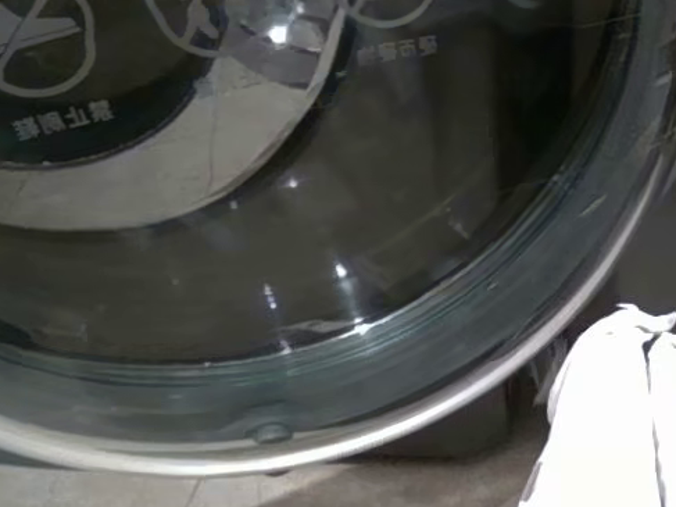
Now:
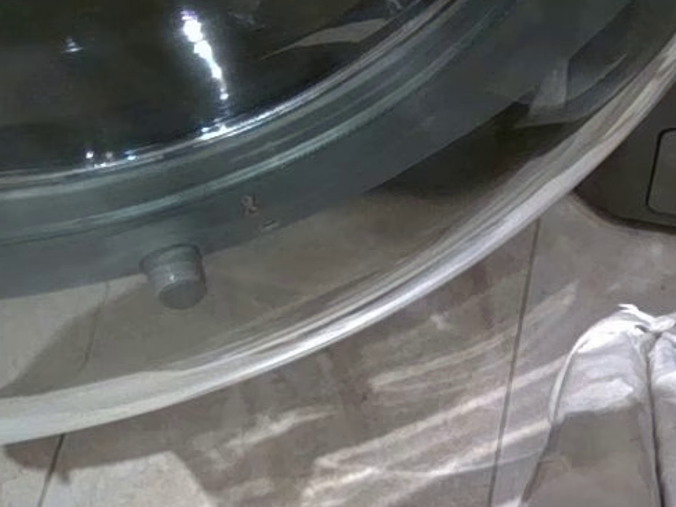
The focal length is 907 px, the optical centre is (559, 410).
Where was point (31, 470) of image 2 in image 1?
out of view
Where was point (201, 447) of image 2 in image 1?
out of view
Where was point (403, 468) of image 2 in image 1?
out of view
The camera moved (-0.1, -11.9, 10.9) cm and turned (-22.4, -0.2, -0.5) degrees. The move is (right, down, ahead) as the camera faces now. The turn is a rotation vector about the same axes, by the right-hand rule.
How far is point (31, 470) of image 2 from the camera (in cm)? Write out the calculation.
Same point in image 1: out of view, so can't triangulate
Depth ≈ 68.8 cm
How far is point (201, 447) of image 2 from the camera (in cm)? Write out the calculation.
Same point in image 1: out of view, so can't triangulate
Depth ≈ 69.6 cm
